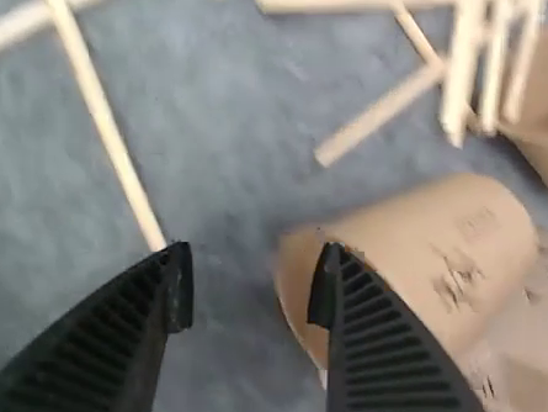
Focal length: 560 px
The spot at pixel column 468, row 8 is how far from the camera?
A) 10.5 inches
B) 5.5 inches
A
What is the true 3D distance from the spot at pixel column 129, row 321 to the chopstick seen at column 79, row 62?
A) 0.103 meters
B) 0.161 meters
A
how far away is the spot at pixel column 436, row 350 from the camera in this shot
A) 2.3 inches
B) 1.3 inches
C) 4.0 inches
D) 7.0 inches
C
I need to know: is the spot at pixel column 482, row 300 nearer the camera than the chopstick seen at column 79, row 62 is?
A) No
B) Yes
A
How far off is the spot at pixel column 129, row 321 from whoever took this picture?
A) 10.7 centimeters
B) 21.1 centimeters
A
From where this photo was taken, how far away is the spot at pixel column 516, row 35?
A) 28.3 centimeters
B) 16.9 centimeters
A
